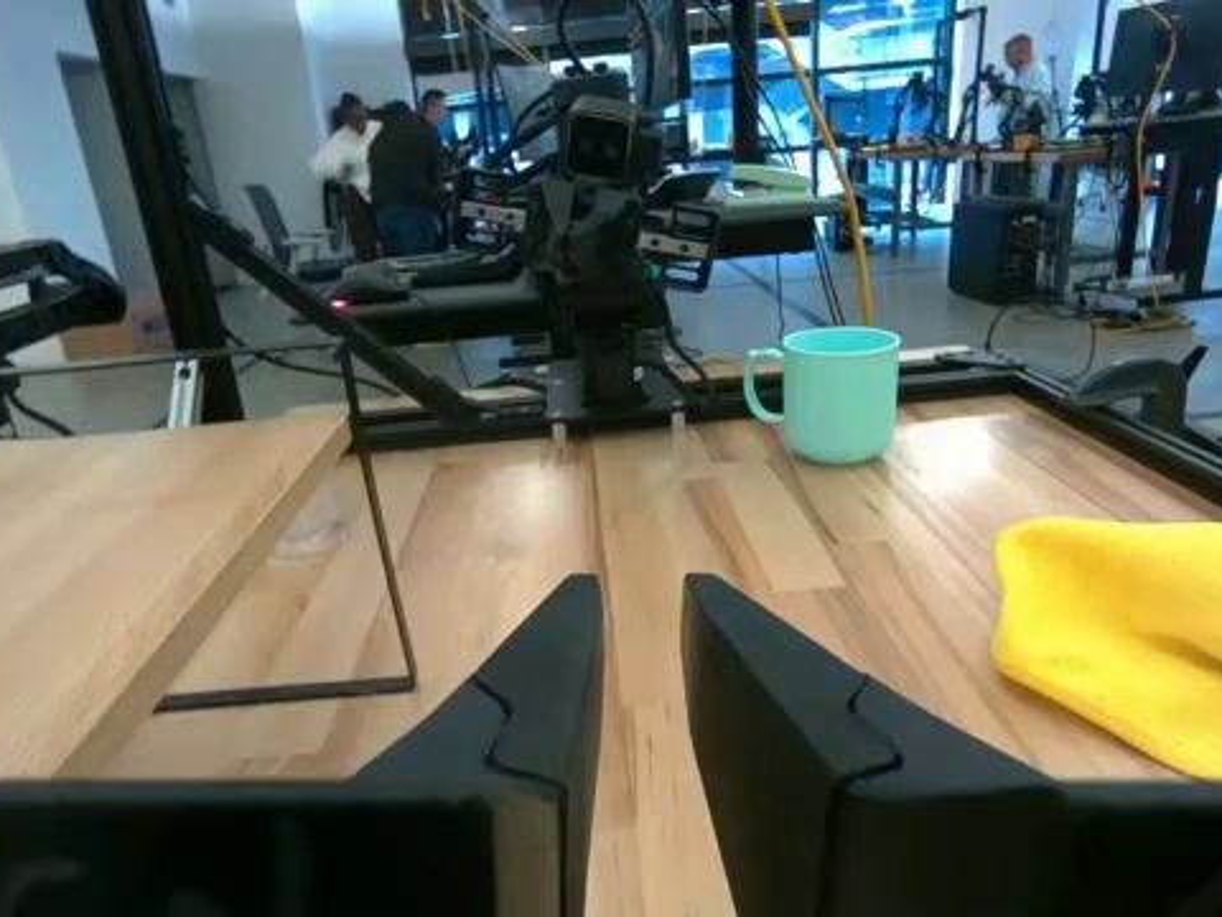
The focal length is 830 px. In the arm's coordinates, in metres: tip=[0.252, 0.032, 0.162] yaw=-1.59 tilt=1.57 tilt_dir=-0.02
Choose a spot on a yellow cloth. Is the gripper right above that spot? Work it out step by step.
Yellow cloth: at (1200, 627)
Going straight down, the gripper lands: below the image
Offset right in the image: about 0.245 m
Offset up in the image: about 0.208 m
Image right, in the arm's axes = (cos(yaw), sin(yaw)) = (cos(-1.59), sin(-1.59)) = (-0.019, -1.000)
Image up, in the arm's axes = (-sin(yaw), cos(yaw)) = (1.000, -0.019)
Move = offset right * image right + offset up * image up = 0.245 * (-0.019, -1.000) + 0.208 * (1.000, -0.019) = (0.203, -0.249) m
Target = tip + move = (0.252, 0.032) + (0.203, -0.249) = (0.455, -0.217) m
Length of the move = sqrt(0.203^2 + (-0.249)^2) = 0.321 m
Lined up (within 0.02 m)? 0.321 >= 0.02, so no
